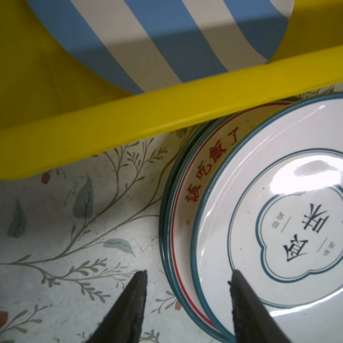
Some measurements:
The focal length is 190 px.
[INFO] range to the lettered-rim plate seen at 197,175 from gripper tips: 0.070 m.
[INFO] range to the blue-white striped plate seen at 158,39 from gripper tips: 0.144 m.
